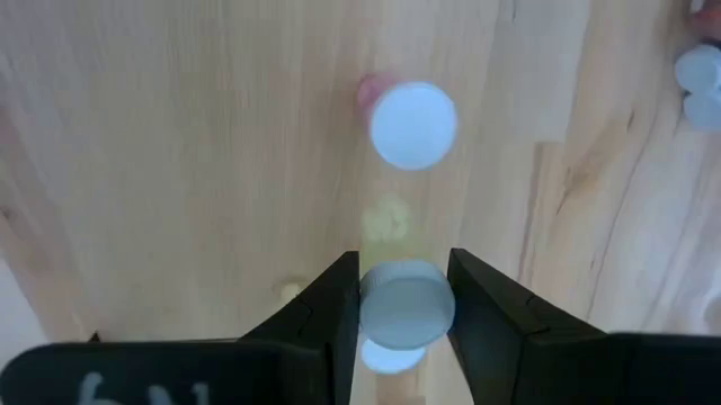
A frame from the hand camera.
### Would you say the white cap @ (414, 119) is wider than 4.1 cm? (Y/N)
N

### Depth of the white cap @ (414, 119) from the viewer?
10.8 cm

